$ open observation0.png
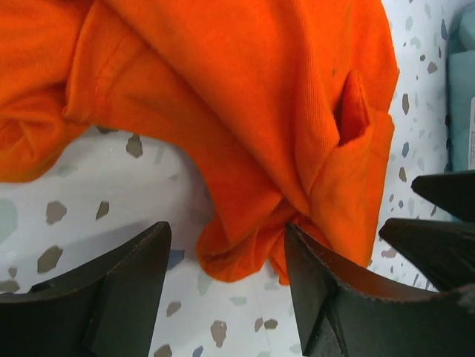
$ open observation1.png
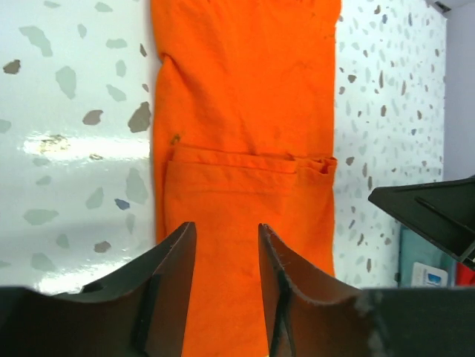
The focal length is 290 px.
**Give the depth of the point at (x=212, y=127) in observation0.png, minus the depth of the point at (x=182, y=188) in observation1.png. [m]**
-0.096 meters

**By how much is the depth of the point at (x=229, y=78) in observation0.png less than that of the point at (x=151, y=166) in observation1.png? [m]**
0.117 meters

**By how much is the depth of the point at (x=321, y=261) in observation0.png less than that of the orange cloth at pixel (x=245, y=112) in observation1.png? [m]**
0.161 meters

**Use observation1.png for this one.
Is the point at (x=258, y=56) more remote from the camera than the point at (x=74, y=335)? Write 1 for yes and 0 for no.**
1

